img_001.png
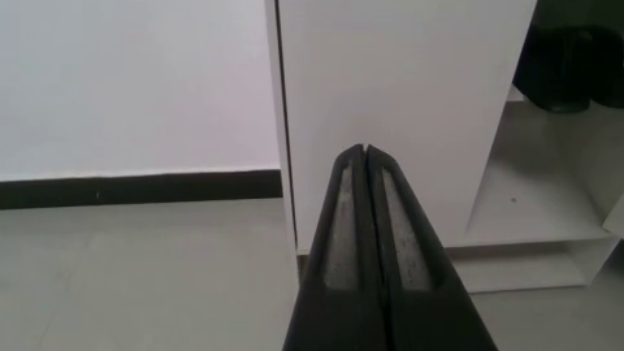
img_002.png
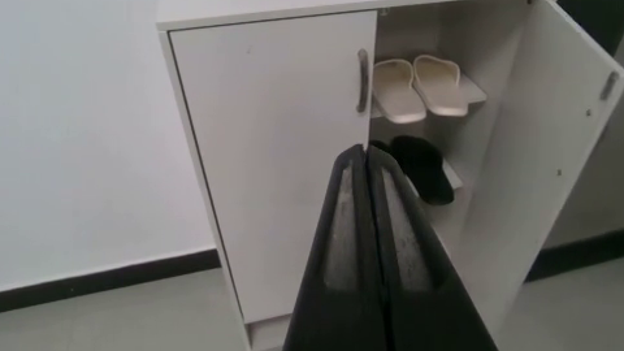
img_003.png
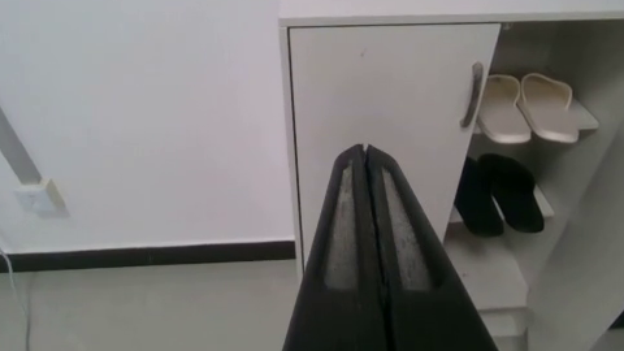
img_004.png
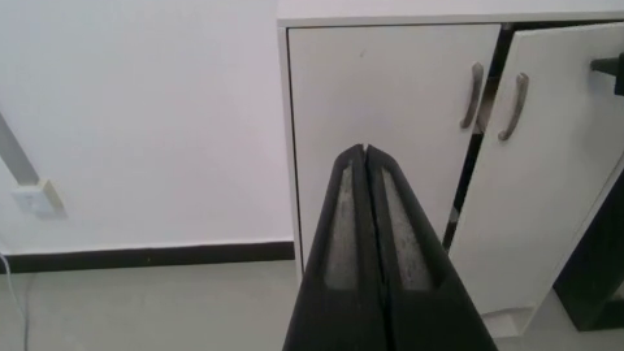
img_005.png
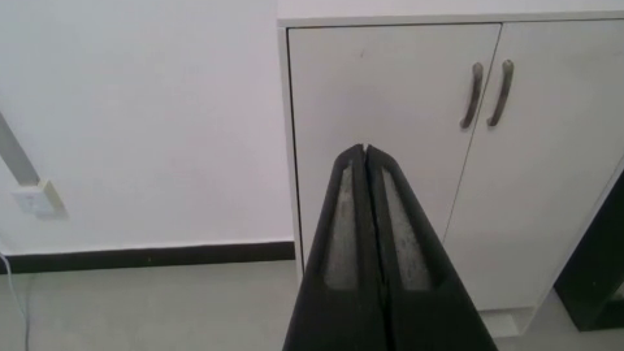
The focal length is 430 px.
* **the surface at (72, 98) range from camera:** 841 mm
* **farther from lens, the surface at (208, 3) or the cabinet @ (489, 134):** The surface at (208, 3)
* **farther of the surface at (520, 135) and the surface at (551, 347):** The surface at (551, 347)
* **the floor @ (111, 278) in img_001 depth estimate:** 789 mm
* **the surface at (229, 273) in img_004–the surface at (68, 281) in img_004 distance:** 427 mm
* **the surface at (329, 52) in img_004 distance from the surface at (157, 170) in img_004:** 619 mm
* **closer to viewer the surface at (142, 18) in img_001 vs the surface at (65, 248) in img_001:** The surface at (142, 18) in img_001
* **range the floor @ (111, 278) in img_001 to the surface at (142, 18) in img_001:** 459 mm
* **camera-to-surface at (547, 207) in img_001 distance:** 687 mm
